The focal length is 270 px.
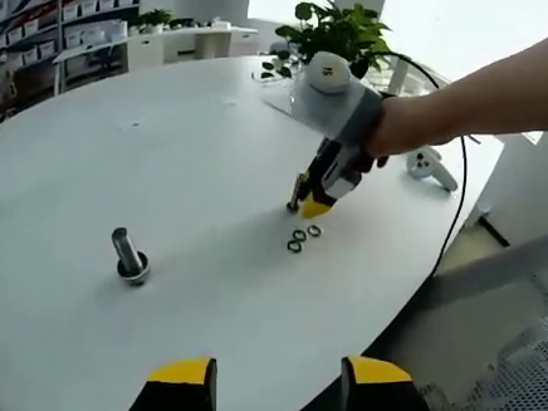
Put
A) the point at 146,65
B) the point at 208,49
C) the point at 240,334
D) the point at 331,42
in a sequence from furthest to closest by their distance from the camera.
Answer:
1. the point at 208,49
2. the point at 146,65
3. the point at 331,42
4. the point at 240,334

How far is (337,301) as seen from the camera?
0.903 feet

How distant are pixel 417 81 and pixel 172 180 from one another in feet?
4.890

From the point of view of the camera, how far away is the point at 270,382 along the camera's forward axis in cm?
20.1

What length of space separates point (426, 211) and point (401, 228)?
0.097 metres

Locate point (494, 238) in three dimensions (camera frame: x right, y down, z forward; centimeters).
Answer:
(189.3, 19.9, 169.9)

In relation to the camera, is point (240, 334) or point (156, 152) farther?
point (156, 152)

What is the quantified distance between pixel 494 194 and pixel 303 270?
7.470ft

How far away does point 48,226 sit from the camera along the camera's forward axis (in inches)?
11.36

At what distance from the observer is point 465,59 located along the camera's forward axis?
1691 millimetres

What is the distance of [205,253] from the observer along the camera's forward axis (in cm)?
29.9

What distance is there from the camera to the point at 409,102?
0.735ft

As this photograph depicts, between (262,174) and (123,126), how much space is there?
0.357 meters

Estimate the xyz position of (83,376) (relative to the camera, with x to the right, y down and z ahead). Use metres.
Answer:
(-0.185, 0.154, 0.166)

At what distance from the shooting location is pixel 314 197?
318mm

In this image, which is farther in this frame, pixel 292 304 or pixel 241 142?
pixel 241 142

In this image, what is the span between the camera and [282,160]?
1.540 feet

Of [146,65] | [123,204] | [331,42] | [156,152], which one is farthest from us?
[146,65]

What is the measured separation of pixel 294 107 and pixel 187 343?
24.9 centimetres

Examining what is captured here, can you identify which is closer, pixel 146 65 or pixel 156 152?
pixel 156 152

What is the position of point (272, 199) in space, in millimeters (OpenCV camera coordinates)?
(-3, -9, 387)

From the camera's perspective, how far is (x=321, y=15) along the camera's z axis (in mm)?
770

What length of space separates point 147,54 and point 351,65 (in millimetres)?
2982
